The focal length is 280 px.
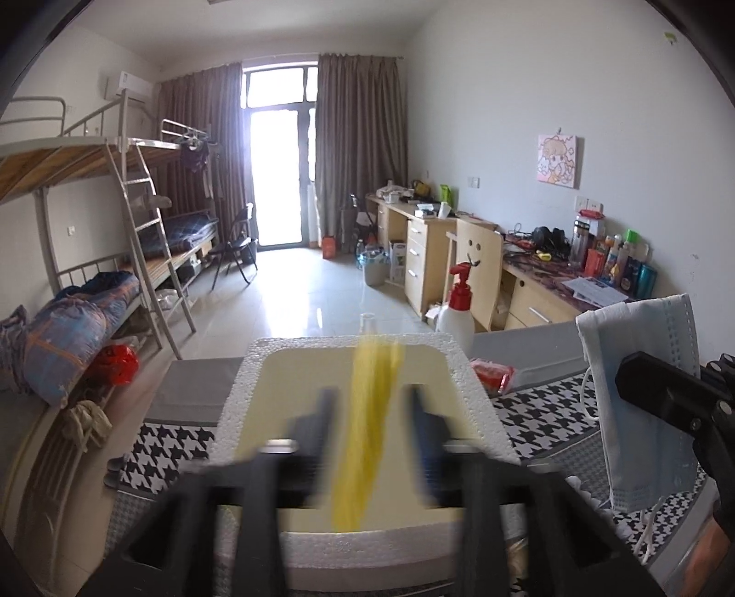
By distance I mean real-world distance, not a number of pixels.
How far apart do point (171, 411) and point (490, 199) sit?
7.128 ft

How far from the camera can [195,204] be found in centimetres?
290.8

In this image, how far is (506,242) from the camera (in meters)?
1.25

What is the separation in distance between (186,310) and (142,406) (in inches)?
33.40

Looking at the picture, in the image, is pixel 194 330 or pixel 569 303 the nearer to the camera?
pixel 569 303

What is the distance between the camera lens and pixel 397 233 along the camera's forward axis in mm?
2557

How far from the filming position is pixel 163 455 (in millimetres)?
266

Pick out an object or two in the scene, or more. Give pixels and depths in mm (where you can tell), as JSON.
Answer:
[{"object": "small red packet", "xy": [494, 372], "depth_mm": 399}, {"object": "face mask", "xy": [637, 436]}, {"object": "white foam box", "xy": [230, 413], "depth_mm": 156}, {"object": "black-and-white houndstooth cloth", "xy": [542, 423], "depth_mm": 333}, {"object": "yellow foam net", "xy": [368, 436]}]

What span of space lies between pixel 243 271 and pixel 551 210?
2917 millimetres

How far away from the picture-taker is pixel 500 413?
35.9cm

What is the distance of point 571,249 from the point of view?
1005 millimetres

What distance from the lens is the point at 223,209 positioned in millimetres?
2996

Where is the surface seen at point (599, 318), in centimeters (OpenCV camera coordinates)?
(8.2, -0.1, 7.7)

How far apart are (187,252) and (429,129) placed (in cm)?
280.8

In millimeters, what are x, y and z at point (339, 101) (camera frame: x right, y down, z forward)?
(-381, -2729, 2750)

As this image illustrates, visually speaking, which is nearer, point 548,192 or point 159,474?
point 159,474

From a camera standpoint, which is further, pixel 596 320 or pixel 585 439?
pixel 585 439

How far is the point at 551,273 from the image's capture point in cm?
90.2
